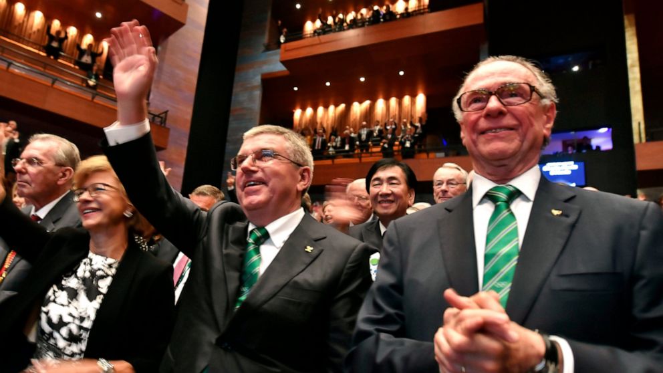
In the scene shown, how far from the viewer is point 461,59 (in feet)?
38.8

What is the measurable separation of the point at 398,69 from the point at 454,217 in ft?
39.2

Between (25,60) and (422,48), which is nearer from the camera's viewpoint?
(25,60)

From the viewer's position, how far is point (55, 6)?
10797 millimetres

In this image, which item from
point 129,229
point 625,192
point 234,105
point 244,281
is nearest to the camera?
point 244,281

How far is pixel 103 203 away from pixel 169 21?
33.4ft

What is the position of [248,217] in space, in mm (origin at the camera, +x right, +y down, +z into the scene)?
(-332, 125, 1800)

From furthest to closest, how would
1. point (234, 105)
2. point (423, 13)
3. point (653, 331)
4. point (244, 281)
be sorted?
point (234, 105), point (423, 13), point (244, 281), point (653, 331)

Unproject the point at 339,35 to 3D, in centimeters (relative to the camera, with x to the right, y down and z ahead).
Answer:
(21, -417, 1238)

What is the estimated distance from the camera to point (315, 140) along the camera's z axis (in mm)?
14336

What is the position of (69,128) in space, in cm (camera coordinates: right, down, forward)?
(-569, -125, 971)

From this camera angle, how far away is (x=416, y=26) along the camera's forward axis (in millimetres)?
11352

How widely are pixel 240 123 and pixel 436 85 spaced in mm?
6161

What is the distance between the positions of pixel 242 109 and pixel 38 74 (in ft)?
20.5

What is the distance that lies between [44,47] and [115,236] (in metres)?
11.1

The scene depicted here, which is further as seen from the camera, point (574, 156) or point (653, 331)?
point (574, 156)

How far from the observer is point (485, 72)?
140cm

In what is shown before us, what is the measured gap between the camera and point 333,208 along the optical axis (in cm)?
214

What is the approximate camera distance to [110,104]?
10148mm

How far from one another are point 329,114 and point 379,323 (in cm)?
1425

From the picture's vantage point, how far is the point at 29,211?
2.76 meters

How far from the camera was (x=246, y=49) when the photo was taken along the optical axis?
15.0m

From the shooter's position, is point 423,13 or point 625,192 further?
point 423,13
